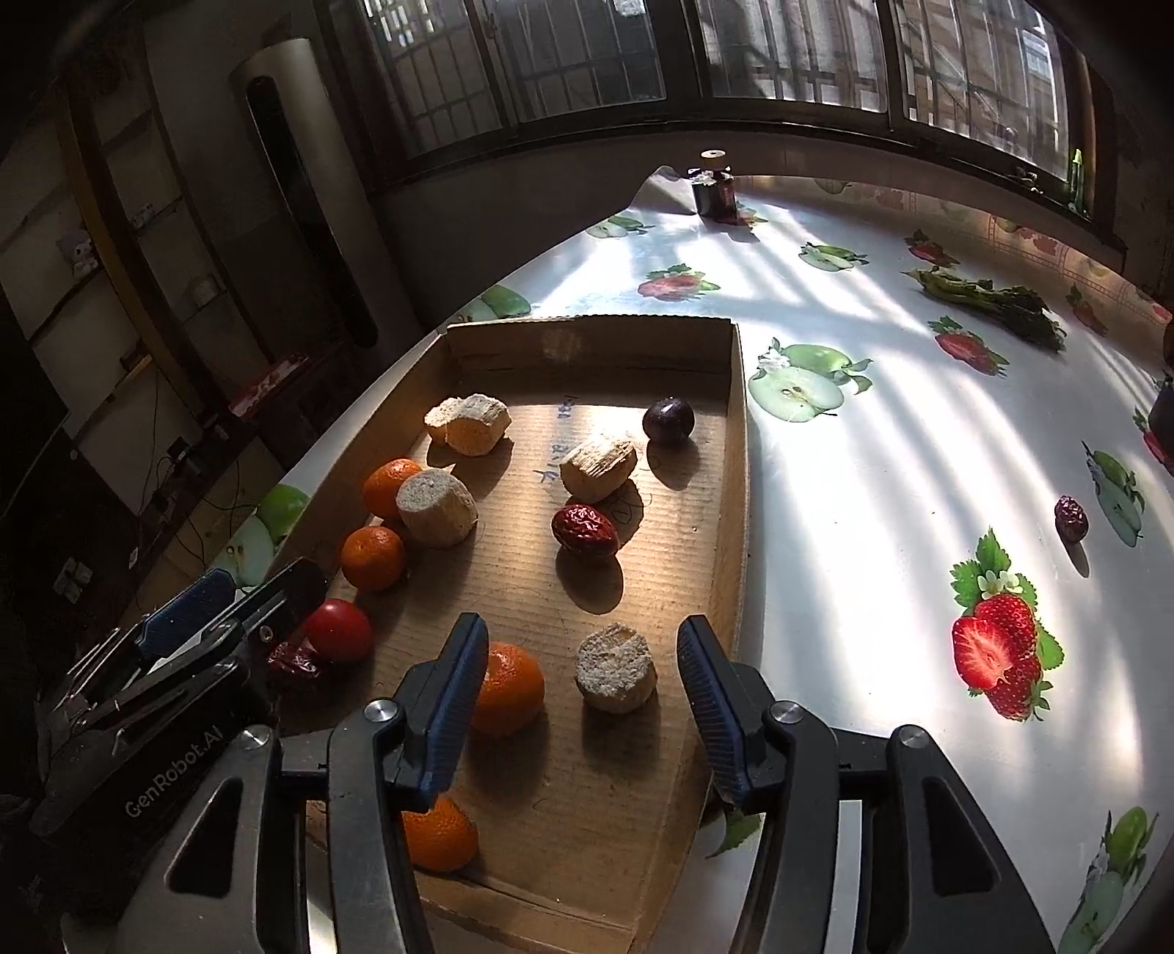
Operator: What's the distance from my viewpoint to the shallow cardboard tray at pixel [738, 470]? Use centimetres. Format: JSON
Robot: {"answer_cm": 17.8}
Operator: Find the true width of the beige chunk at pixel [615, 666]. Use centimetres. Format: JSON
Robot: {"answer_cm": 2.7}
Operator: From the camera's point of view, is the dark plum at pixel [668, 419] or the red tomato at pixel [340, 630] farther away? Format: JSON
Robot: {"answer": "dark plum"}
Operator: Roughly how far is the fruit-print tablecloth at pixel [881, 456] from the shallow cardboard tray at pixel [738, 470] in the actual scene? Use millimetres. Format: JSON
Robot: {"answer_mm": 99}
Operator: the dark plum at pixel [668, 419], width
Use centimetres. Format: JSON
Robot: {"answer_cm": 2.7}
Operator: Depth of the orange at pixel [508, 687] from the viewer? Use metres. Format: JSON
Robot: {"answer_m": 0.141}
